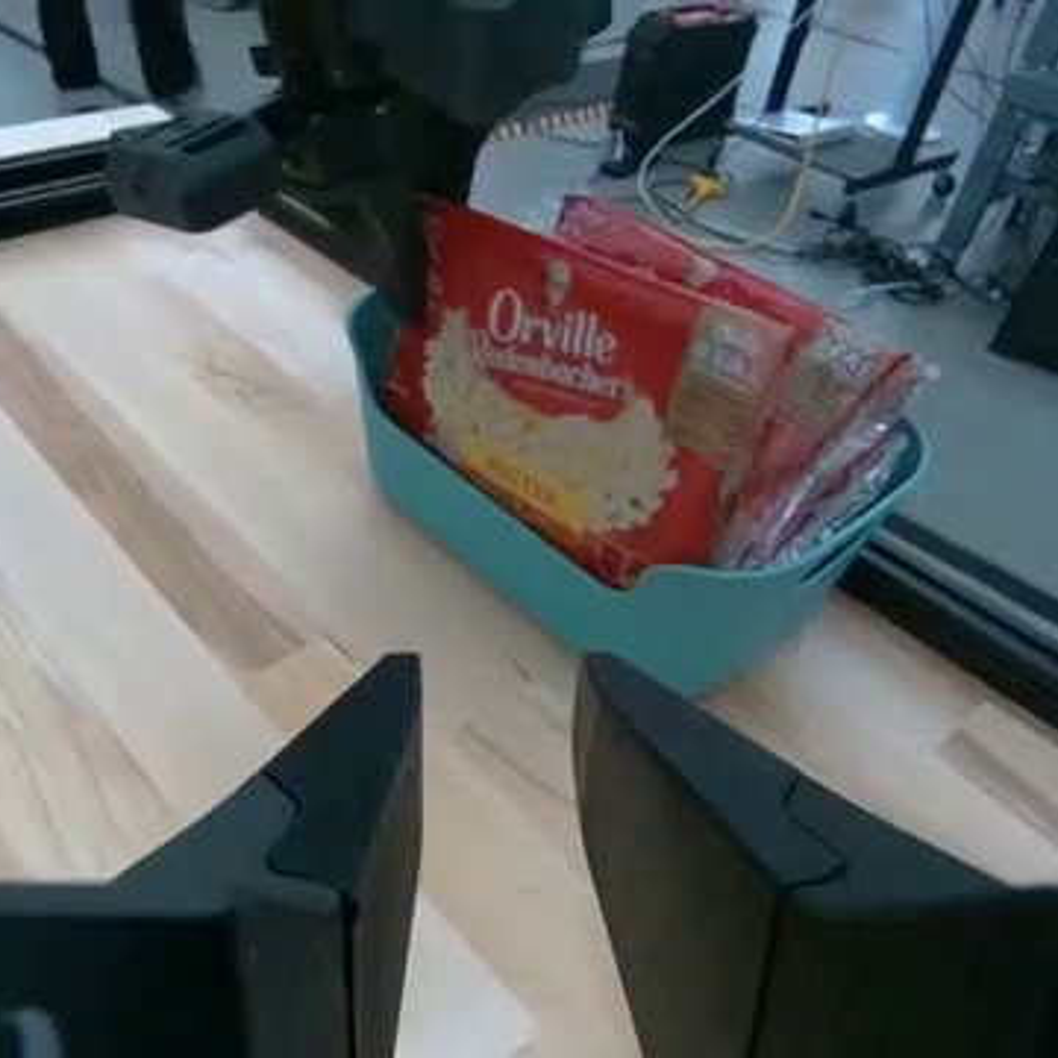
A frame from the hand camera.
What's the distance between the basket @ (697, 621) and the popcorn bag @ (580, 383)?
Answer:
~0.087 m
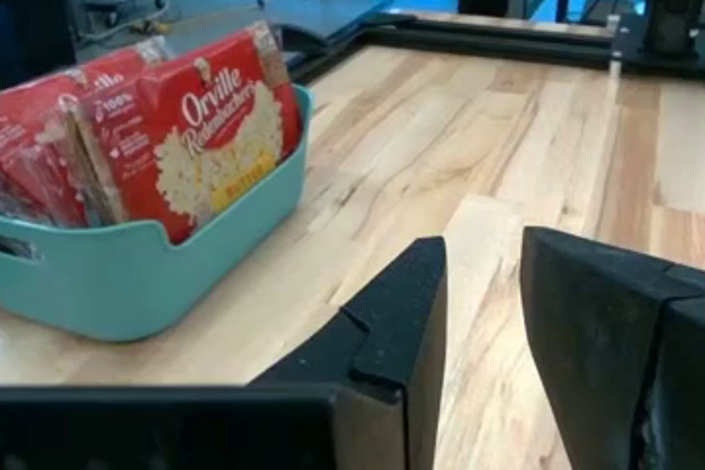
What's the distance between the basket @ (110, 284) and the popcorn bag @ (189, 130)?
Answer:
~0.091 m
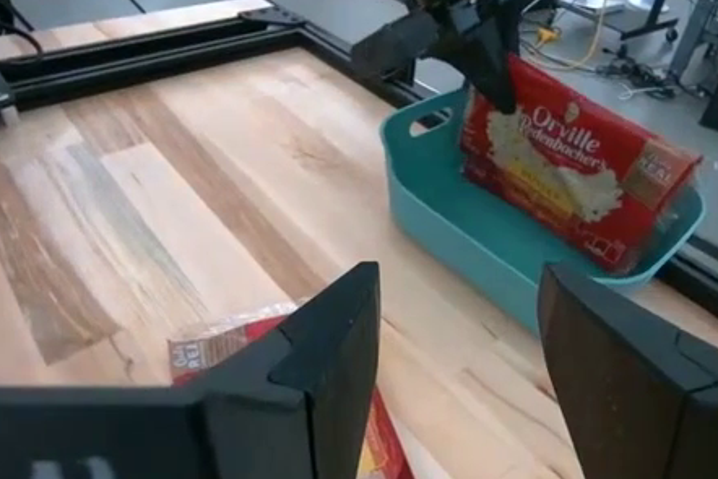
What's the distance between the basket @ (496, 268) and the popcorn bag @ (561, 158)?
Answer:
~0.115 m
